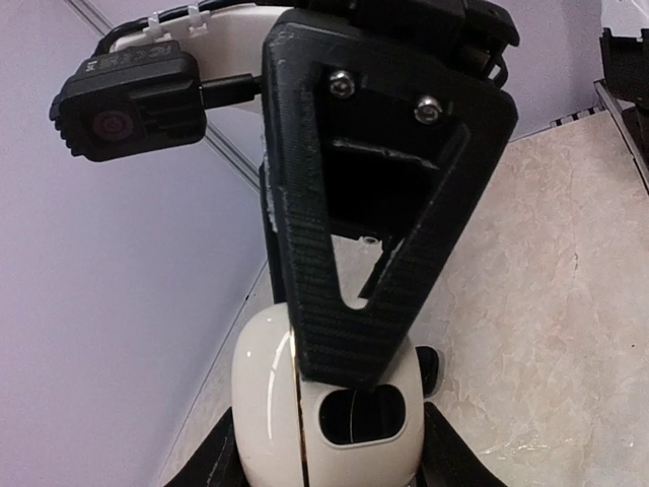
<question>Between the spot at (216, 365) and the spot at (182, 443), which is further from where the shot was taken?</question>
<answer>The spot at (216, 365).</answer>
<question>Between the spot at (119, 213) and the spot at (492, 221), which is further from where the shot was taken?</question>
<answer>The spot at (119, 213).</answer>
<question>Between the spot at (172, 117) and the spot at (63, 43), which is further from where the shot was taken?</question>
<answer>The spot at (63, 43).</answer>
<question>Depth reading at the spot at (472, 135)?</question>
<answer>7.7 centimetres.</answer>
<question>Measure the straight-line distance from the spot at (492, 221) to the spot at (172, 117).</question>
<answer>39.9 centimetres.</answer>
